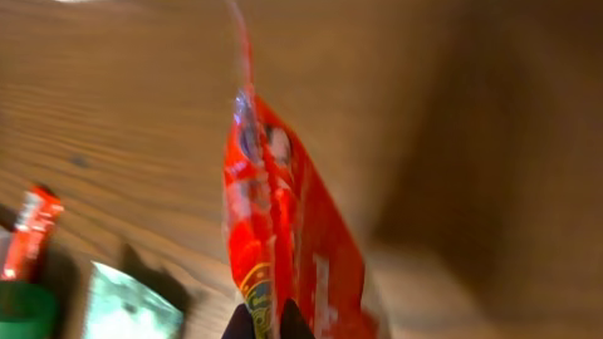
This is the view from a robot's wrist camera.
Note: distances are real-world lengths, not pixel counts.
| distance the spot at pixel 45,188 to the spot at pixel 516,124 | 35.5 centimeters |
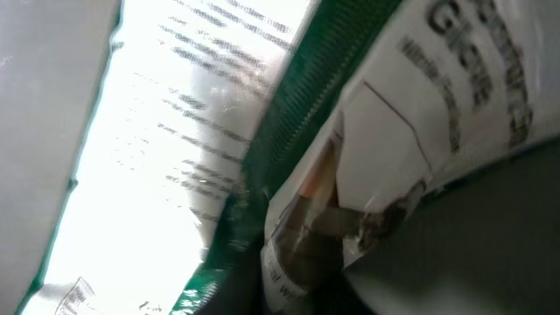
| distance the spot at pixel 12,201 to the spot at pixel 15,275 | 4.2 centimeters |
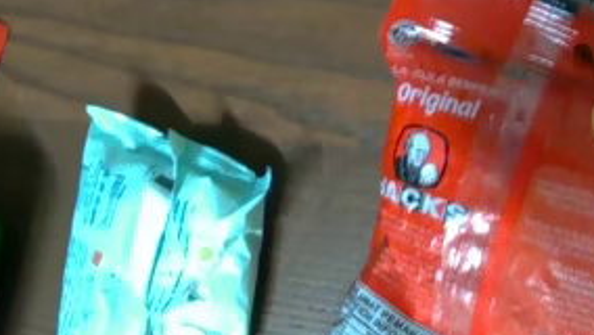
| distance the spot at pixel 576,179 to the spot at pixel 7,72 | 24.0 centimeters |
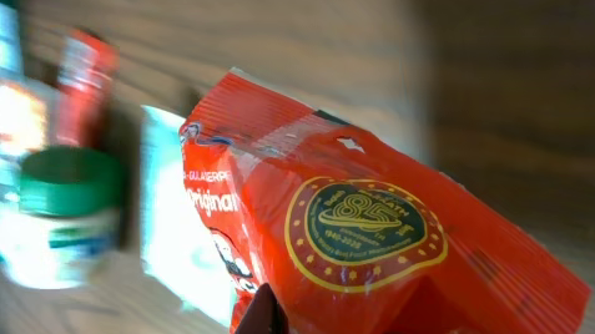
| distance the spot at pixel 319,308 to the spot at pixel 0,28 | 38.5 centimeters |
